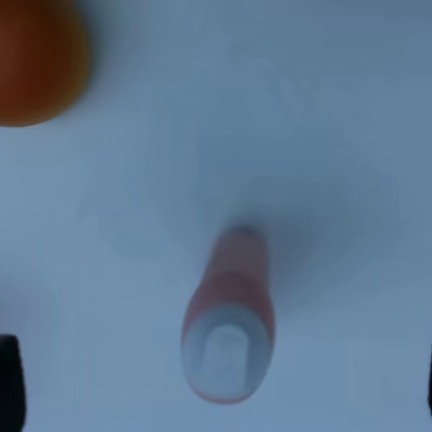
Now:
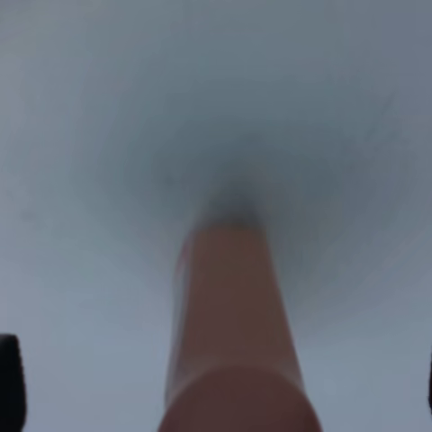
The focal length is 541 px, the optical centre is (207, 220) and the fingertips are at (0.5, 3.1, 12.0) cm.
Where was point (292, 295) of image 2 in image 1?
[282, 288]
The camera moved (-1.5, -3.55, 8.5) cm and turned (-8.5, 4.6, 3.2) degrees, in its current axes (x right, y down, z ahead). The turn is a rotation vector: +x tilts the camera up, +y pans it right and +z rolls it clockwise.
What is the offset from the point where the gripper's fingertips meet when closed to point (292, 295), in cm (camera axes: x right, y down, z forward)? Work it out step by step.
Match in image 1: (282, 288)
Lens distortion: small
With the camera's turn undone = (282, 288) rotated by (8.5, -4.6, -3.2) degrees = (239, 204)
Parallax in y = 204 - 295 = -91 px
Pixels from centre = 204 - 220 = -16 px
Depth = (focal length × move down - pixels from centre × move ahead) / parallax = (541 × (-3.55) - (-16) × 8.5) / (-91) = (-1920.55 - (-136)) / (-91) = -1784.55 / (-91) = 19.6 cm
Right of the camera = (x - centre x) × depth / focal length = (292 - 207) × 19.6 / 541 = 3.1 cm
Down from the camera = (y - centre y) × depth / focal length = (295 - 220) × 19.6 / 541 = 2.7 cm
From the fingertips = (right, down, depth) - fingertips = (3.1, 2.7, 19.6) - (0.5, 3.1, 12.0) = (2.6, -0.4, 7.6) cm
Between the fingers? no
